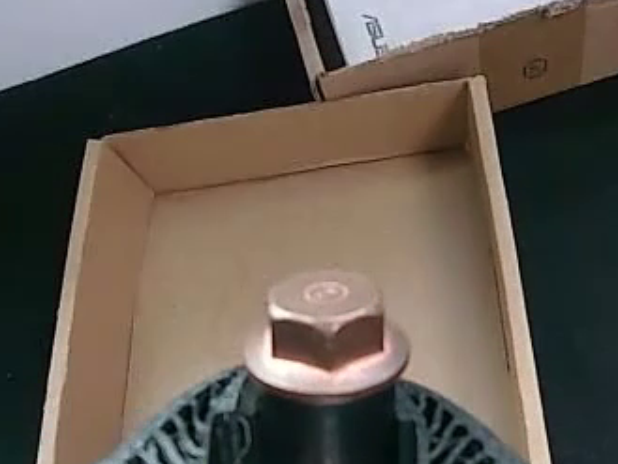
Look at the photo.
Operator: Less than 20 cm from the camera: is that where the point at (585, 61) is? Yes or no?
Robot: no
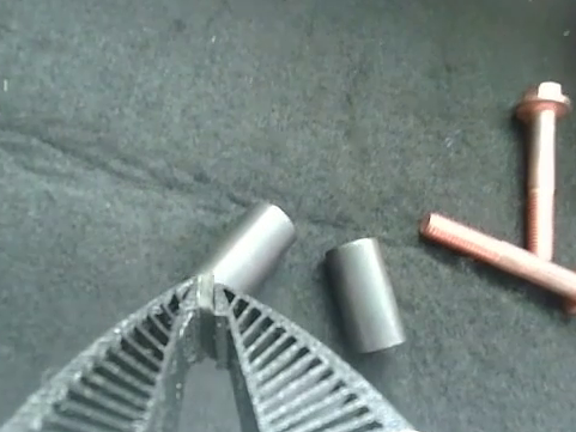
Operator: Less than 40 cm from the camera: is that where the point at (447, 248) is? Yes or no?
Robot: yes
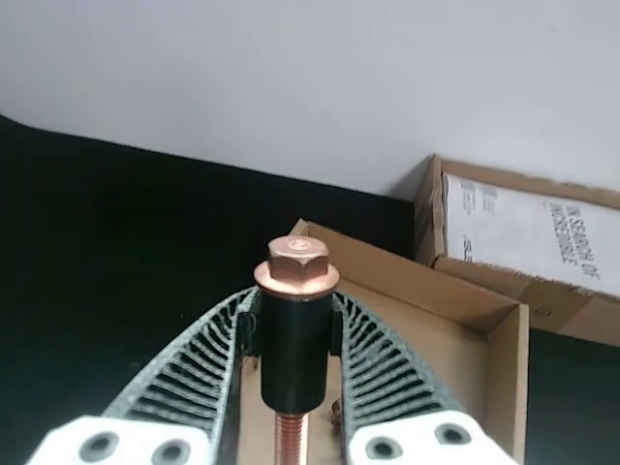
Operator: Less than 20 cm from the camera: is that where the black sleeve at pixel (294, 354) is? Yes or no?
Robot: yes
